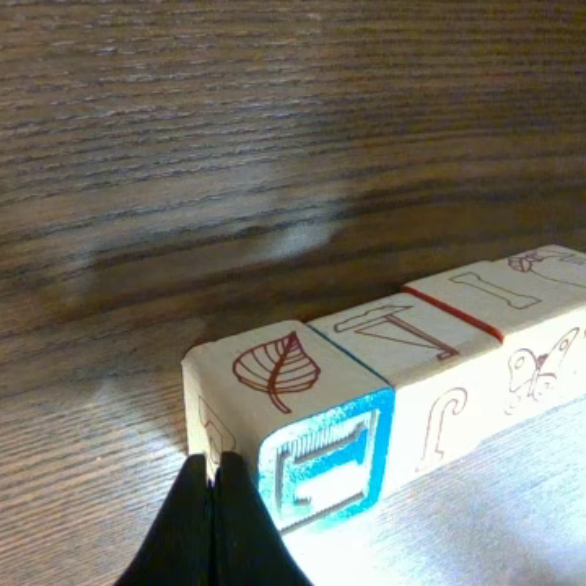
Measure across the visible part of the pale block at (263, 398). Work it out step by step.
True size ≈ 4.6 cm
Edge pixels: (200, 345), (378, 494)
Size in pixels = √((378 − 200)² + (494 − 345)²) = 232 px
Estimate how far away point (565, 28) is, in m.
0.13
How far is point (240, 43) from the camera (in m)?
0.09
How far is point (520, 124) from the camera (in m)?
0.13
